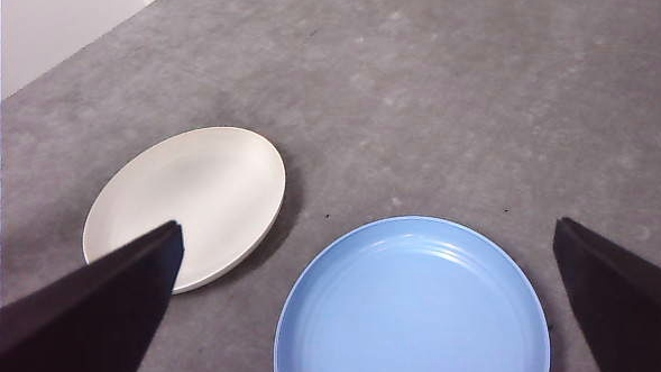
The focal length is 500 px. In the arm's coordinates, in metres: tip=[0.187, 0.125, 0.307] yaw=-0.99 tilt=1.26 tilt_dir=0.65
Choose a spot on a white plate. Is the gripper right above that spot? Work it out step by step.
White plate: at (192, 200)
Spot straight below the gripper: below the picture
Error right in the picture ~ -0.237 m
Error up in the picture ~ 0.269 m
Picture right, in the arm's axes = (cos(yaw), sin(yaw)) = (cos(-0.99), sin(-0.99)) = (0.549, -0.836)
Picture up, in the arm's axes = (-sin(yaw), cos(yaw)) = (0.836, 0.549)
Move = error right * picture right + error up * picture up = -0.237 * (0.549, -0.836) + 0.269 * (0.836, 0.549) = (0.095, 0.346) m
Target = tip + move = (0.187, 0.125) + (0.095, 0.346) = (0.282, 0.471) m
Distance to move = sqrt(0.095**2 + 0.346**2) = 0.359 m
Lined up (within 0.02 m)? 0.359 >= 0.02, so no
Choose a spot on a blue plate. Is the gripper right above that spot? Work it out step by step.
Blue plate: at (414, 307)
Spot straight below the gripper: below the picture
Error right in the picture ~ -0.020 m
Error up in the picture ~ 0.137 m
Picture right, in the arm's axes = (cos(yaw), sin(yaw)) = (cos(-0.99), sin(-0.99)) = (0.549, -0.836)
Picture up, in the arm's axes = (-sin(yaw), cos(yaw)) = (0.836, 0.549)
Move = error right * picture right + error up * picture up = -0.020 * (0.549, -0.836) + 0.137 * (0.836, 0.549) = (0.104, 0.092) m
Target = tip + move = (0.187, 0.125) + (0.104, 0.092) = (0.291, 0.217) m
Distance to move = sqrt(0.104**2 + 0.092**2) = 0.139 m
Lined up (within 0.02 m)? 0.139 >= 0.02, so no
